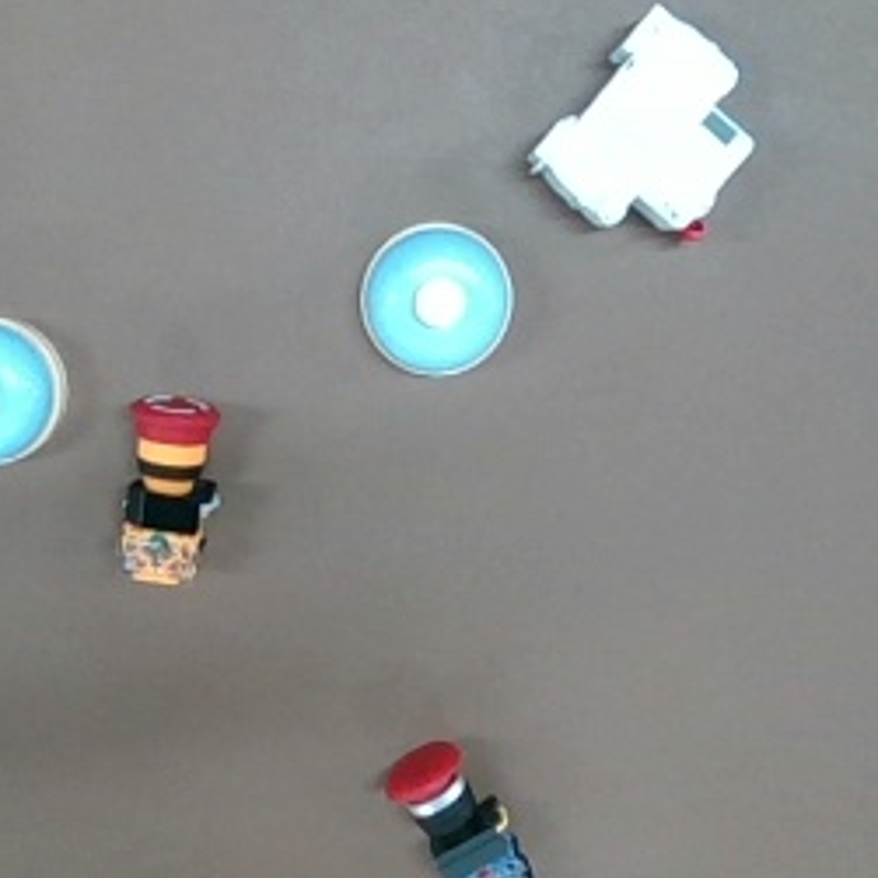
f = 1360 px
open gripper how much for the white breaker-type block?
Options: 3.1in | 1.7in

3.1in

What depth would a depth sensor at the camera report for the white breaker-type block?
Options: 83.2in | 41.8in | 10.5in | 21.0in

21.0in

